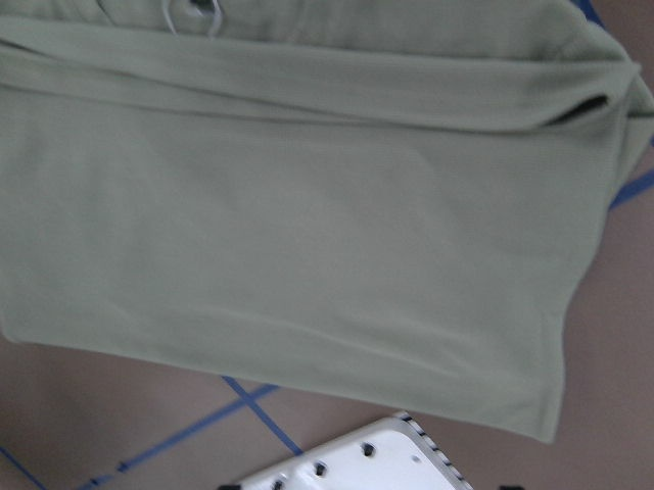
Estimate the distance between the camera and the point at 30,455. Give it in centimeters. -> About 59.7 centimetres
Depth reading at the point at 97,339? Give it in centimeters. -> About 47.0 centimetres
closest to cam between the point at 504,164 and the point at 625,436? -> The point at 504,164
